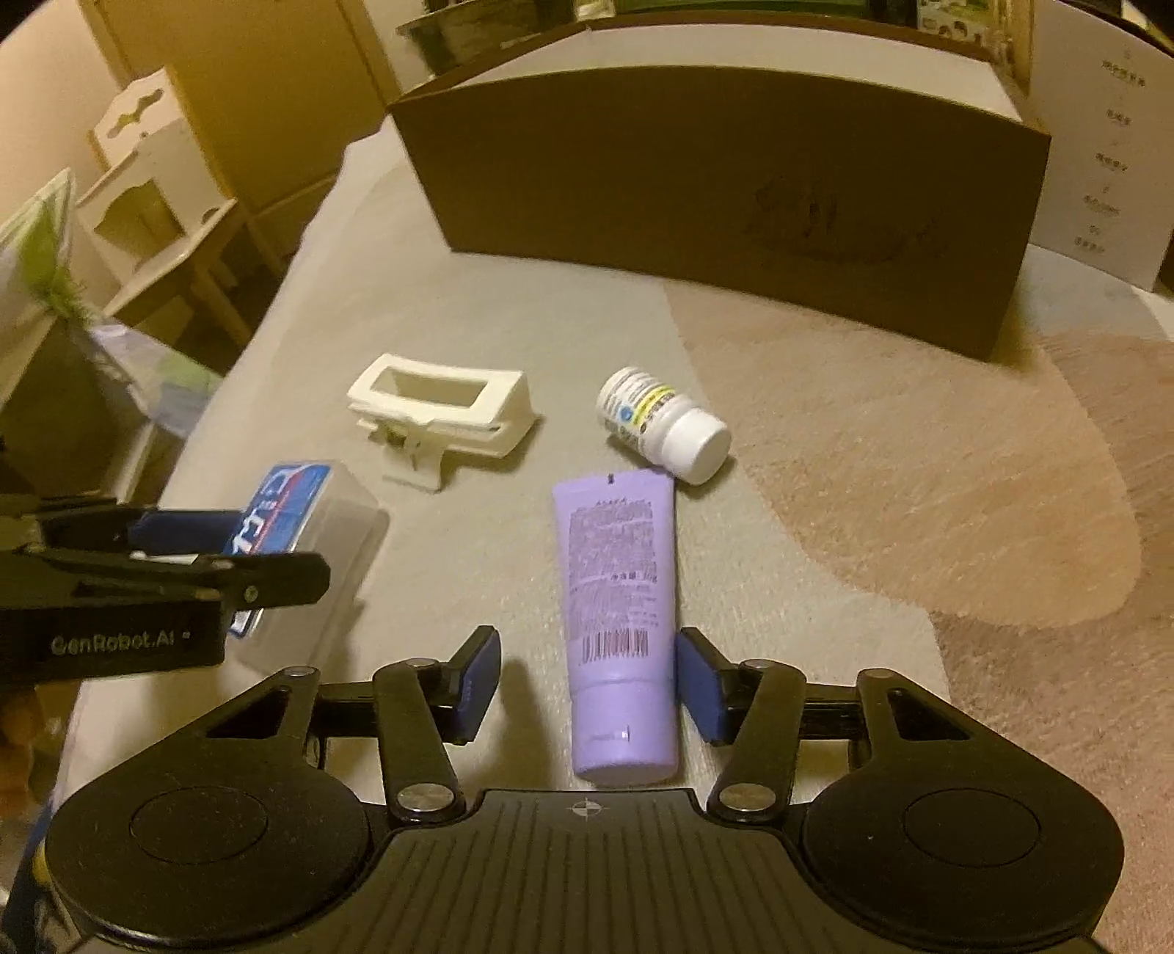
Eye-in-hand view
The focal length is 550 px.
If the cream clip-like holder at column 425, row 409 were picked up and set down at the brown box at column 874, row 203, it would have traveled across the image to the right.
The move from the purple tube at column 617, row 548 to the cream clip-like holder at column 425, row 409 in camera left/right, up/down and forward/back is 7 cm left, 5 cm up and 6 cm forward.
direction to move the small white bottle to reach the brown box at column 874, row 203, left or right: right
The vertical direction in the picture that takes the purple tube to the brown box at column 874, row 203 is up.
The way the small white bottle must go, vertically in the frame, to land at the brown box at column 874, row 203 is up.
